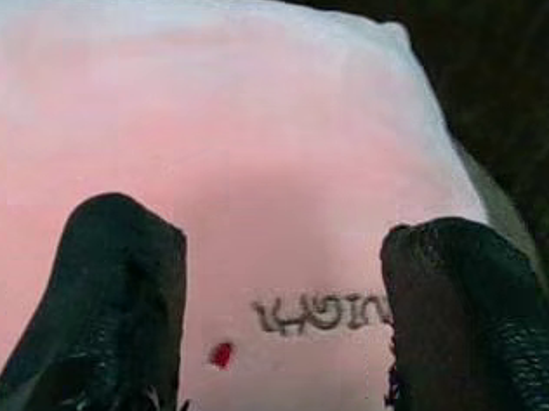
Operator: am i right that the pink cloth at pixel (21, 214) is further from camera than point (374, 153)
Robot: No
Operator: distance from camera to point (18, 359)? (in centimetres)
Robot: It's 6.5cm away.
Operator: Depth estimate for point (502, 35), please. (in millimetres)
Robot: Depth: 558mm.
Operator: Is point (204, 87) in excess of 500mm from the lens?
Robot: No
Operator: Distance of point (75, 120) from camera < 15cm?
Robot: No
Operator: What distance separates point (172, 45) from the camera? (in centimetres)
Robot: I'd estimate 33.1cm.
